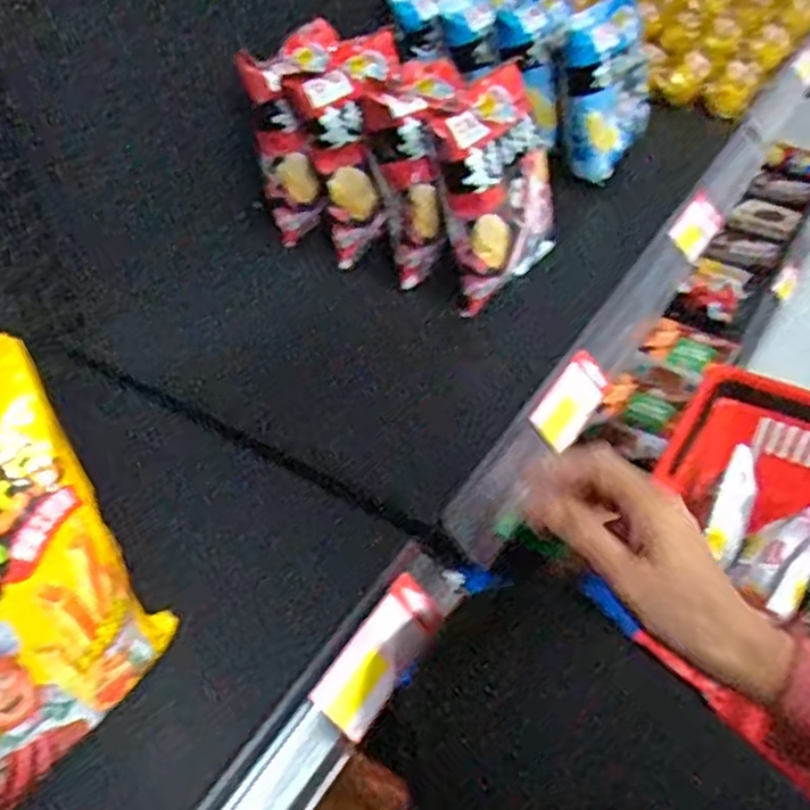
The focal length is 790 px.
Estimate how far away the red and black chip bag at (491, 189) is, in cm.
64.9
